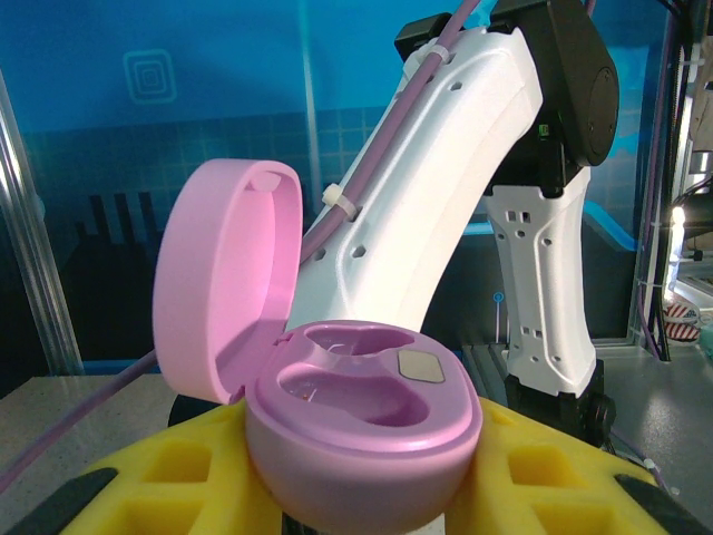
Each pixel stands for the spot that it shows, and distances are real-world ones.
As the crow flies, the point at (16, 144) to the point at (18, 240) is 15.5 cm.
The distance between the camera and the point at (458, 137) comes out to 19.5 cm.
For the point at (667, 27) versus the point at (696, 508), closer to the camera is the point at (696, 508).
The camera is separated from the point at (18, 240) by 71.3 cm.
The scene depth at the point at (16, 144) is 68.9 cm.
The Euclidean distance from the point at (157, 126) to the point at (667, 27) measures 75.3 cm.
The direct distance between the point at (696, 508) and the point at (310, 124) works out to 65.3 cm.
